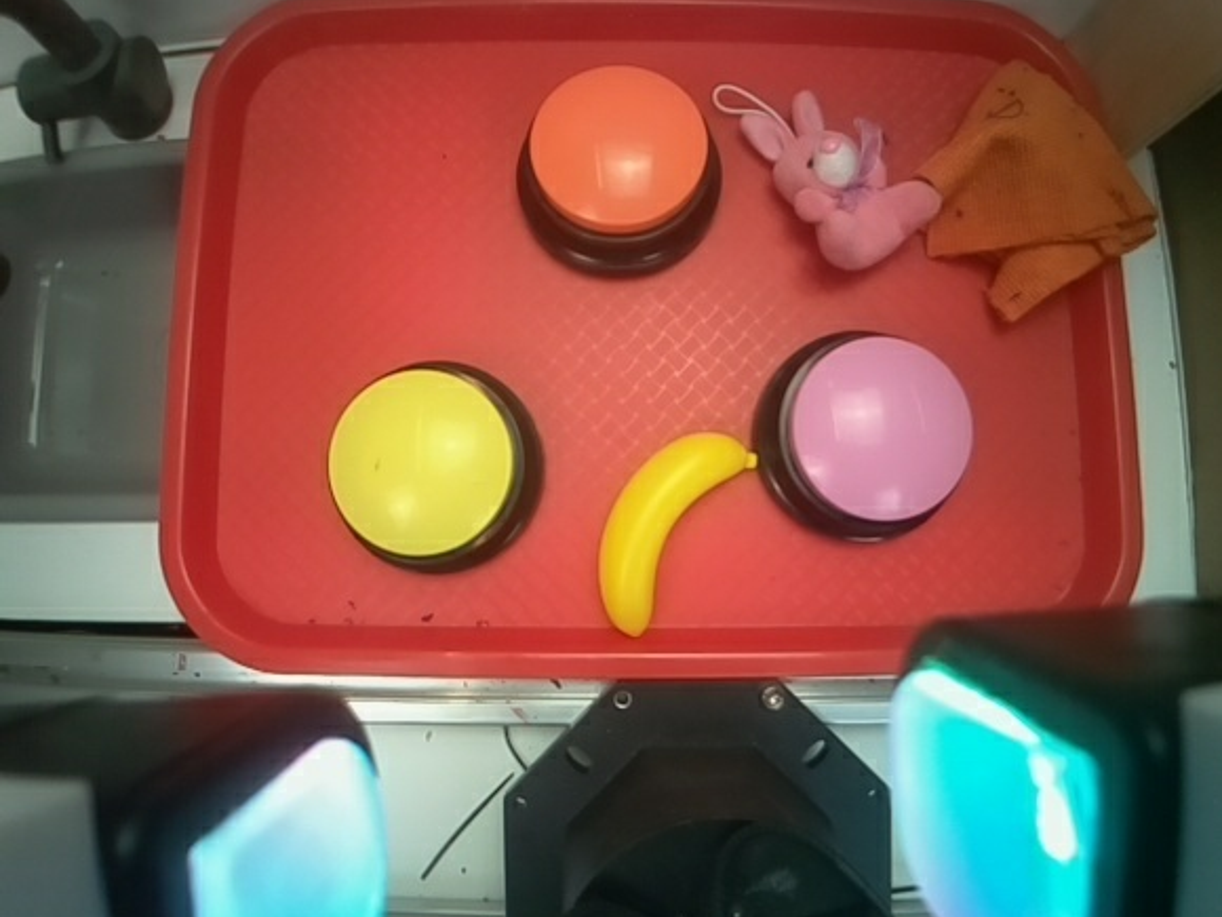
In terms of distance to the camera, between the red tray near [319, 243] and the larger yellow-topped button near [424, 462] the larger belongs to the red tray.
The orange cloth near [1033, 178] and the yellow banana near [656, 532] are 20.6 centimeters apart.
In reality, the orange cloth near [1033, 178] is 7.9 centimeters wide.
